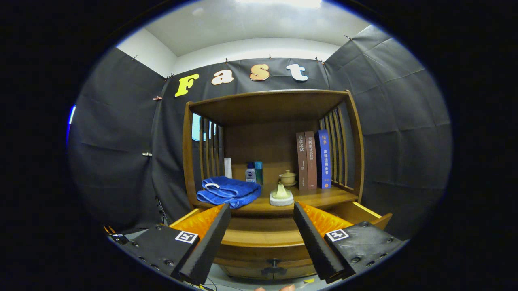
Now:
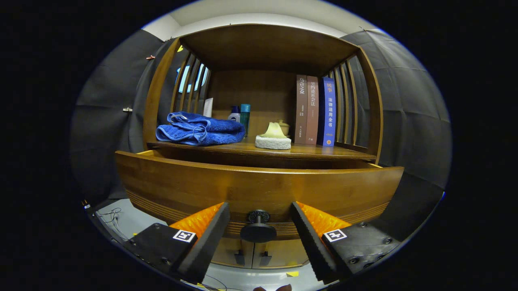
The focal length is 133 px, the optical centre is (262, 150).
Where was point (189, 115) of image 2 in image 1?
[218, 180]
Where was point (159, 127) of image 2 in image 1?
[199, 193]
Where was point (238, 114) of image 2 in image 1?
[253, 170]
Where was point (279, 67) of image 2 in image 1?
[280, 120]
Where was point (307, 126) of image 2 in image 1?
[308, 176]
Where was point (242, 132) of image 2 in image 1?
[259, 188]
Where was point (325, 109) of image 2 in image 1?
[321, 160]
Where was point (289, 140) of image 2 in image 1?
[291, 198]
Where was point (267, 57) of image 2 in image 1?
[268, 115]
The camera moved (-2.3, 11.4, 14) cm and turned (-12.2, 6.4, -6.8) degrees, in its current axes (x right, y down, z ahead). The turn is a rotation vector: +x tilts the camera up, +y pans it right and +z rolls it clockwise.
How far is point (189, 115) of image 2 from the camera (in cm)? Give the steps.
Same point in image 1: (218, 180)
Lens distortion: too large to triangulate
Depth: about 32.0 cm
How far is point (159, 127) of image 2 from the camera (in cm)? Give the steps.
Same point in image 1: (199, 193)
Lens distortion: too large to triangulate
Depth: about 24.0 cm
